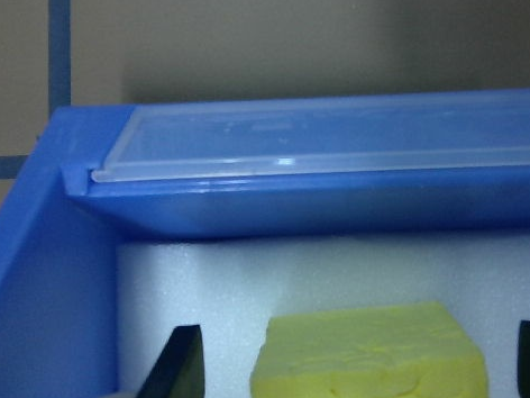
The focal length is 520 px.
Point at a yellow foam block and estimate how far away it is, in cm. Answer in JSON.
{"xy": [396, 361], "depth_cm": 13.2}
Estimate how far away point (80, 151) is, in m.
0.163
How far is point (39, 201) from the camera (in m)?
0.148
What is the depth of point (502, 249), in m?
0.191
